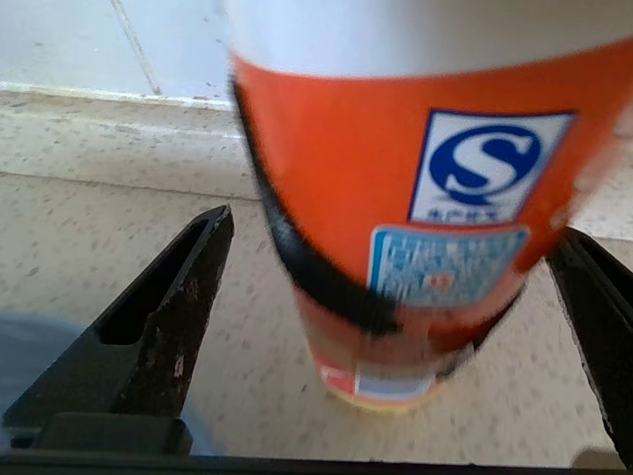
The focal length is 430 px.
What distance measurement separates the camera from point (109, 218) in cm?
20.8

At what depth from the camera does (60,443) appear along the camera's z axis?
0.067m

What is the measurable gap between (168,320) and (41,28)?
0.153 meters

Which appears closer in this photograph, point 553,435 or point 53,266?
point 553,435

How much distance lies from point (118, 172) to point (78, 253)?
43mm

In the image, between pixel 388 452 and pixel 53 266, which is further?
pixel 53 266

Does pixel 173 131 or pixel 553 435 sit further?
pixel 173 131

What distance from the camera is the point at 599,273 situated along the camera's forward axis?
0.325 feet

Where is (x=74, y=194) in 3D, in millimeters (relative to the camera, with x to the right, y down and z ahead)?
(-118, -21, 217)

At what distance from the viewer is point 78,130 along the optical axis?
19.9 centimetres

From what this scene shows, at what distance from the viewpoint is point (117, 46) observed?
0.590 ft

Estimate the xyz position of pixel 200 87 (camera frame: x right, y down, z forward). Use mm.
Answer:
(-49, -64, 187)

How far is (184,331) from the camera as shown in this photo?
104 mm

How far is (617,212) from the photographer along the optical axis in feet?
0.620

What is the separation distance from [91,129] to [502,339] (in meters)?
0.199

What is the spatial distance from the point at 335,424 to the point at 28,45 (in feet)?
0.651

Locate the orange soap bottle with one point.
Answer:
(401, 217)

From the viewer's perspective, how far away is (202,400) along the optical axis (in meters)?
0.162
